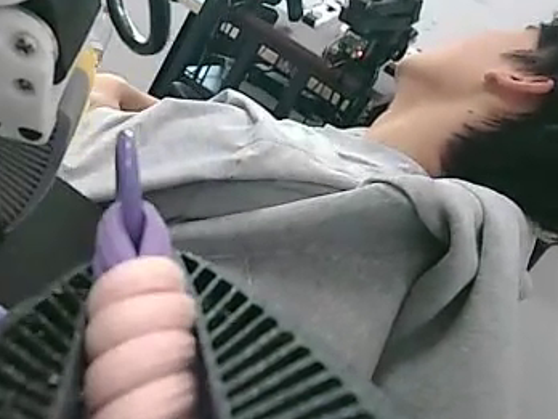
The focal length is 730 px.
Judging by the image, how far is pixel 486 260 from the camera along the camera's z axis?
1.838 feet

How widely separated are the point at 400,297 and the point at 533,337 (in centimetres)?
124.4

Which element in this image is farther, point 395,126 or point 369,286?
point 395,126

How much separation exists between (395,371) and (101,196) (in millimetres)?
282

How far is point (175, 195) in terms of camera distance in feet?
2.021

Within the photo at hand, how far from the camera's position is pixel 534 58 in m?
0.704

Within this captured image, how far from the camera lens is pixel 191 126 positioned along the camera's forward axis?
61.9 cm

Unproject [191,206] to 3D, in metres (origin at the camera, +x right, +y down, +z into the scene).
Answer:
(-0.074, -0.002, 0.617)

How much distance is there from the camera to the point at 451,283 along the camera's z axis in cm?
57.2

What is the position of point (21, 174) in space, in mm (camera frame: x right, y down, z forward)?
(-79, -10, 215)

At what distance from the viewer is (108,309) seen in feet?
0.360

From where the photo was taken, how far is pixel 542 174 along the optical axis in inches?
27.36

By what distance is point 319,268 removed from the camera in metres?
0.593

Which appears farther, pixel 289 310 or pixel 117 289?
pixel 289 310

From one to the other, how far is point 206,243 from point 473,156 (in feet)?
0.891

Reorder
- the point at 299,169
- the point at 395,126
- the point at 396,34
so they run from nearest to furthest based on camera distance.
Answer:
the point at 299,169
the point at 395,126
the point at 396,34

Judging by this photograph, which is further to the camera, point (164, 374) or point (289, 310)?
point (289, 310)

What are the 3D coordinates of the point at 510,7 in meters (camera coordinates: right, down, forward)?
(0.560, -0.492, 1.797)

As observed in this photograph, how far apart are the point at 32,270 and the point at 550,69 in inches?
19.65

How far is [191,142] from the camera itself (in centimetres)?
61.3

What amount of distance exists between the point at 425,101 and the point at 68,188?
1.199 feet

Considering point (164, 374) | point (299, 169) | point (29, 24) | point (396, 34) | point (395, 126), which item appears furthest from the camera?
point (396, 34)

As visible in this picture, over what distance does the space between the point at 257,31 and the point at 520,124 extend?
0.595m
